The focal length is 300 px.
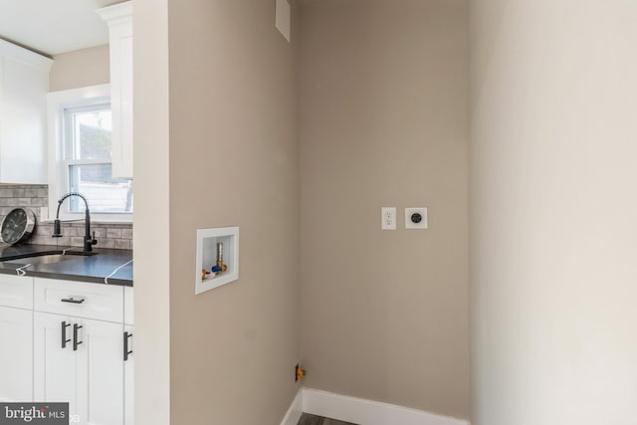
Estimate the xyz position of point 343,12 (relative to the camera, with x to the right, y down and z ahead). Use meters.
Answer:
(0.15, -1.22, 1.80)

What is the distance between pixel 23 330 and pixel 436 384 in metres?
2.28

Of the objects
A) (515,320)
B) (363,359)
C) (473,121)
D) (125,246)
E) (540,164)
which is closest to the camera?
(540,164)

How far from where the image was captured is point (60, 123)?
242 cm

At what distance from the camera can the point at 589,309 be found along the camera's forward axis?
1.44ft

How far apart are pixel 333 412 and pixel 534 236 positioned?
1.70m

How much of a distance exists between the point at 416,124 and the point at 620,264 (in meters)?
1.44

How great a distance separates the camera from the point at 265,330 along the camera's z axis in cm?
147

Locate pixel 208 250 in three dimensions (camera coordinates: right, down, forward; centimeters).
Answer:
(-41, 14, 111)

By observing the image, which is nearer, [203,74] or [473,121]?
[203,74]

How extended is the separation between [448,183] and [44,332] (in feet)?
7.55

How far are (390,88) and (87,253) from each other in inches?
93.0

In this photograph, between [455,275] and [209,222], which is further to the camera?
[455,275]

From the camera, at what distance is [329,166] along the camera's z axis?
6.04ft

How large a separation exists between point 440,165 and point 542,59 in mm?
1078

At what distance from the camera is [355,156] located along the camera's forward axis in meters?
1.79

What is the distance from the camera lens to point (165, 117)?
0.87 meters

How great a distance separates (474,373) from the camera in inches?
57.4

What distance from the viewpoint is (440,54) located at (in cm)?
164

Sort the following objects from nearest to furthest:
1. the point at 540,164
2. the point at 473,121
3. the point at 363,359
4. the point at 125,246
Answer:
1. the point at 540,164
2. the point at 473,121
3. the point at 363,359
4. the point at 125,246

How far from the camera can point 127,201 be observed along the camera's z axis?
7.48 ft

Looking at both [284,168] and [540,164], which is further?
[284,168]

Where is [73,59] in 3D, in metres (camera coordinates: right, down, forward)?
(-1.98, -1.23, 2.38)
